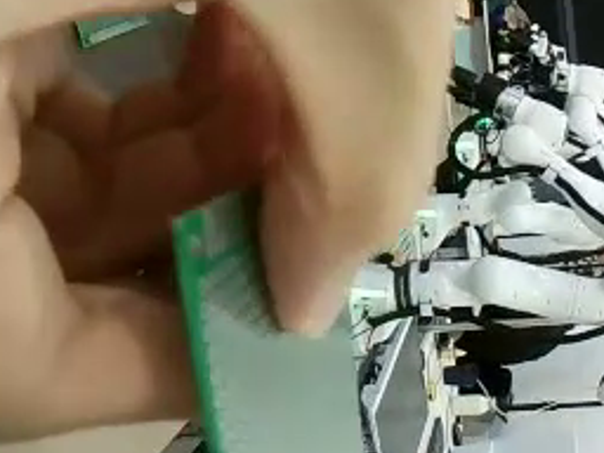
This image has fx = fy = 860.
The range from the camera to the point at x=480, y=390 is 9.8 feet.
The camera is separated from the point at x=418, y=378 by 7.8 feet.
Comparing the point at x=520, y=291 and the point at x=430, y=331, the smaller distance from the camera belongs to the point at x=520, y=291.
